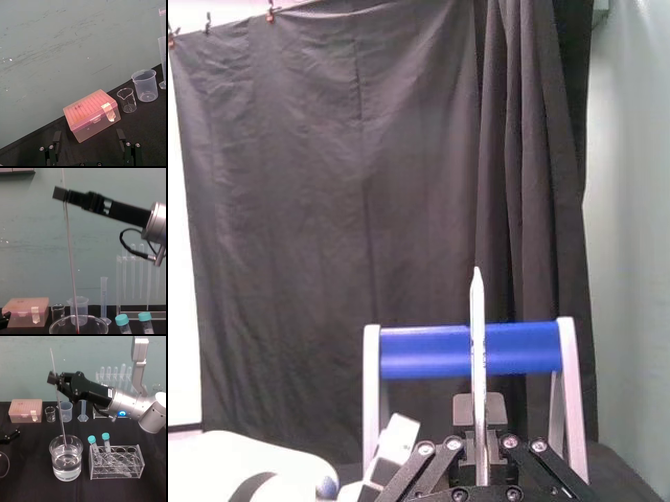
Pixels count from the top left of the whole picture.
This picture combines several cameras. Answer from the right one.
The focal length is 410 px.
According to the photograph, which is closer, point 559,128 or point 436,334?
point 436,334

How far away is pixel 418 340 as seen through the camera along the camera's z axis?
58.3 centimetres

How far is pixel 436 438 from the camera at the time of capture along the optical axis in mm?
1212

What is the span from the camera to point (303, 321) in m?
1.408

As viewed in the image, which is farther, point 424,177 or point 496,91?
point 424,177

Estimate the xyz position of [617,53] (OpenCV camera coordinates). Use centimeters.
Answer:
(55.6, -55.3, 110.9)

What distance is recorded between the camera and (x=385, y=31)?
1299 millimetres

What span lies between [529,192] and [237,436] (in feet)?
2.394

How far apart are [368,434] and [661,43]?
3.403 feet

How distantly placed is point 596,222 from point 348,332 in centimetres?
88.2

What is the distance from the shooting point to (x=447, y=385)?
1.174 metres

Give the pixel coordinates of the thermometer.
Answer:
(477, 345)

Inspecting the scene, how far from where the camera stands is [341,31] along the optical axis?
1.341 m

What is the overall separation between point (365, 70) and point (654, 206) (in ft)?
3.099

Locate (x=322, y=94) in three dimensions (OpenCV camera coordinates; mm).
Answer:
(-312, -508, 1370)

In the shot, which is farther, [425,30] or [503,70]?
[425,30]

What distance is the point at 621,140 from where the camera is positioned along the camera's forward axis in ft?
3.664

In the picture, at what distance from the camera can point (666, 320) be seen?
0.958 meters
